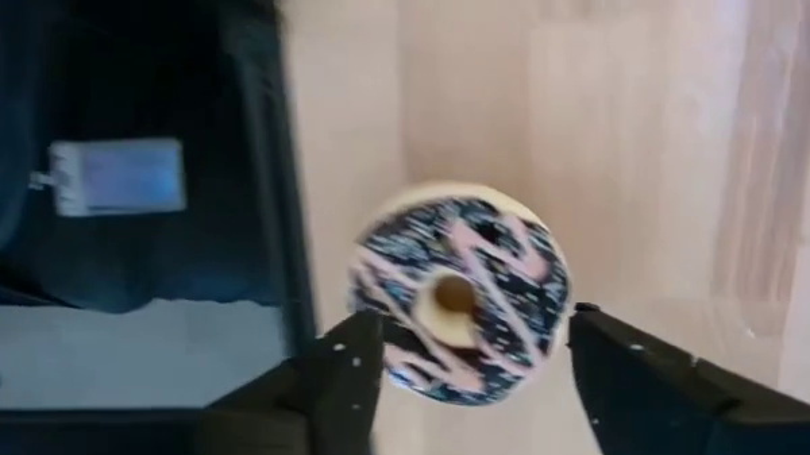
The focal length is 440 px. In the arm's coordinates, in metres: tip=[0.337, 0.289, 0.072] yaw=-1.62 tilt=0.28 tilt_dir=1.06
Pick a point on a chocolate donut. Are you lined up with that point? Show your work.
Chocolate donut: pixel (454, 231)
Spot straight below the gripper: (495, 273)
Gap right in the image ~ -0.015 m
Gap up in the image ~ 0.013 m
Image right, in the arm's axes = (cos(yaw), sin(yaw)) = (cos(-1.62), sin(-1.62)) = (-0.049, -0.999)
Image up, in the arm's axes = (-sin(yaw), cos(yaw)) = (0.999, -0.049)
Move = gap right * image right + gap up * image up = -0.015 * (-0.049, -0.999) + 0.013 * (0.999, -0.049) = (0.014, 0.014) m
Target = tip + move = (0.337, 0.289) + (0.014, 0.014) = (0.351, 0.303) m
Length of the move = sqrt(0.014**2 + 0.014**2) = 0.01980 m
Lined up (within 0.02 m)? 0.01980 < 0.02, so yes
